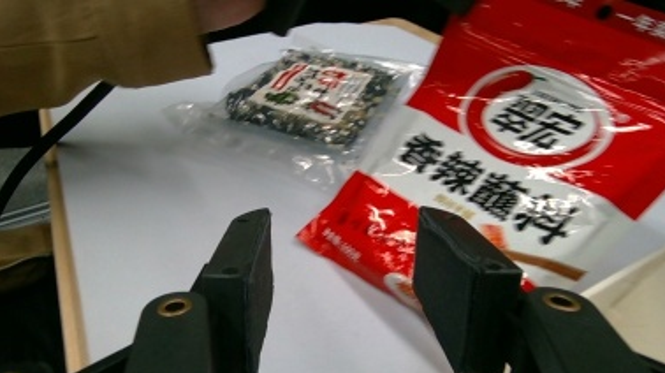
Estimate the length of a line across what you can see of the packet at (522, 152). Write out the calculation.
Actual size ≈ 15.1 cm
Edge pixels: (423, 81), (627, 228)
Apparent size = √((627 − 423)² + (228 − 81)²) = 251 px
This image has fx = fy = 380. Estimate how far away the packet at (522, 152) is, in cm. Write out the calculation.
Depth = focal length × actual size / apparent size = 380 × 15.1 / 251 = 22.9 cm
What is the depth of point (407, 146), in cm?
26.5
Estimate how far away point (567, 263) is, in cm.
19.8
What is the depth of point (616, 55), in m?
0.217
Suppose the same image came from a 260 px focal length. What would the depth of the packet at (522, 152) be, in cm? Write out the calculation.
Depth = focal length × actual size / apparent size = 260 × 15.1 / 251 = 15.6 cm
